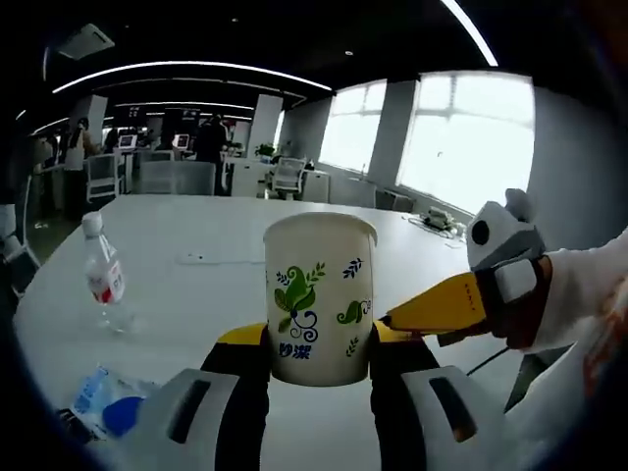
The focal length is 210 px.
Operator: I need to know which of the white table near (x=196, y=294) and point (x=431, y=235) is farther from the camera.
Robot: point (x=431, y=235)
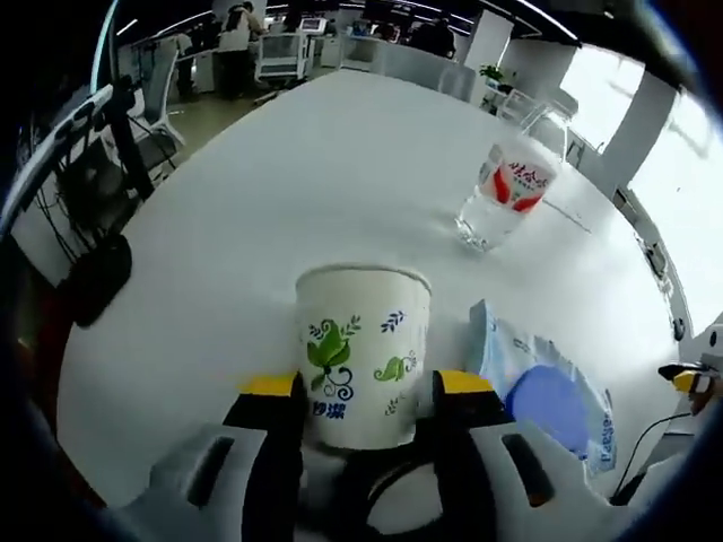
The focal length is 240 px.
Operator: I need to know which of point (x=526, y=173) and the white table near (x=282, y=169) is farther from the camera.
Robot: the white table near (x=282, y=169)
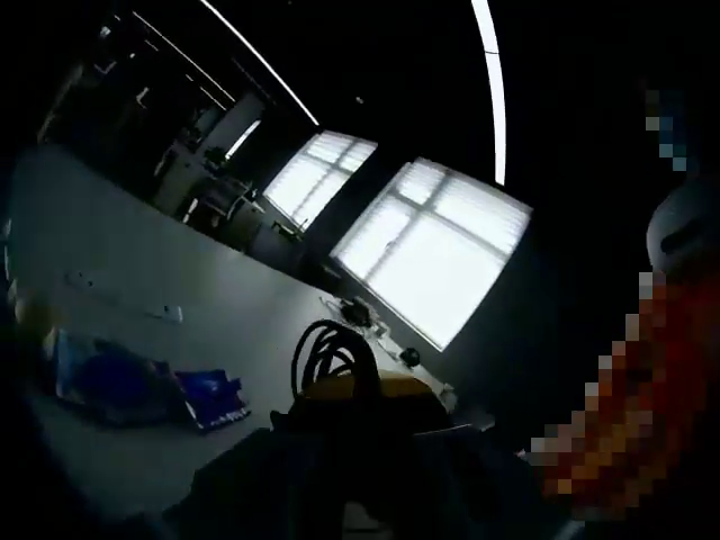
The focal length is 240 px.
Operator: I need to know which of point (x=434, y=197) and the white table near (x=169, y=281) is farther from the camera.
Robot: point (x=434, y=197)
